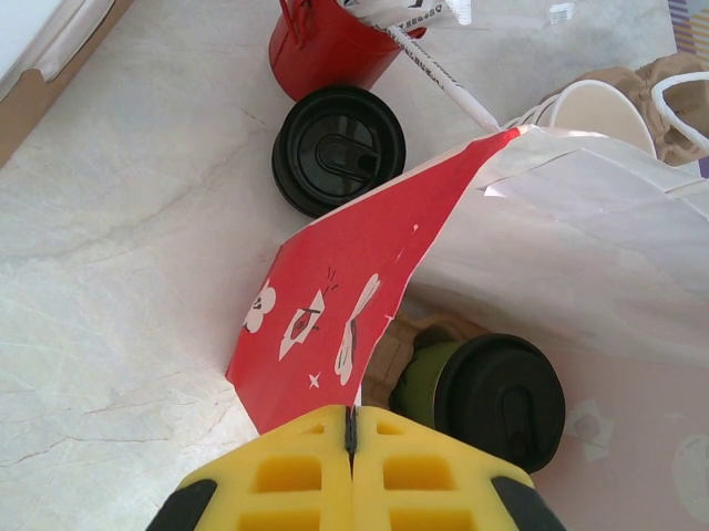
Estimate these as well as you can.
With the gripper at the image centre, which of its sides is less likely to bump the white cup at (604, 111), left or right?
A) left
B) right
A
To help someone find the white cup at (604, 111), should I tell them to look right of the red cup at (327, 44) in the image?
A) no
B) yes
B
